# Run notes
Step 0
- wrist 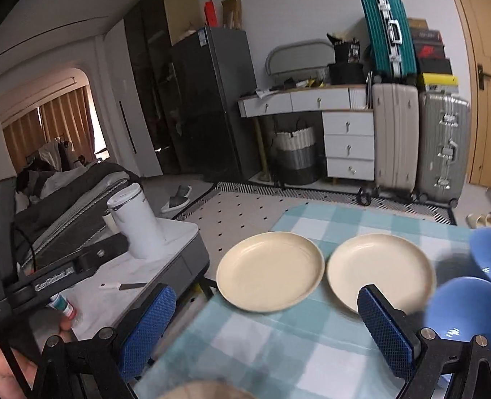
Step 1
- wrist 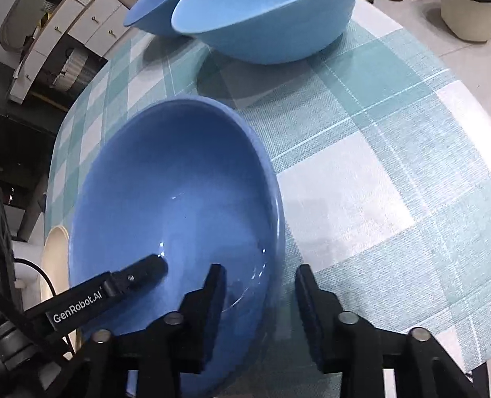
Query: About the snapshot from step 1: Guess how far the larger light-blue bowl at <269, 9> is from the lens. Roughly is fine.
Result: It's about 11 cm away.
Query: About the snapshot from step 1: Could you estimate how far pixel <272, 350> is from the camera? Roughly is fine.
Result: The depth is 15 cm.
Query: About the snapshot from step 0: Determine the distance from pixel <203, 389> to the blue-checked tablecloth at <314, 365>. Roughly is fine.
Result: Roughly 16 cm in a straight line.
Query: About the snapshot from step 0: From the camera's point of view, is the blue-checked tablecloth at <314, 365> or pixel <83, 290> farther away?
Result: Pixel <83, 290> is further.
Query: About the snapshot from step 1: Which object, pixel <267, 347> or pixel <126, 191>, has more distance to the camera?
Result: Pixel <126, 191>, it's more distant.
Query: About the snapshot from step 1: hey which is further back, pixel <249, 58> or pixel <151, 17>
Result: pixel <151, 17>
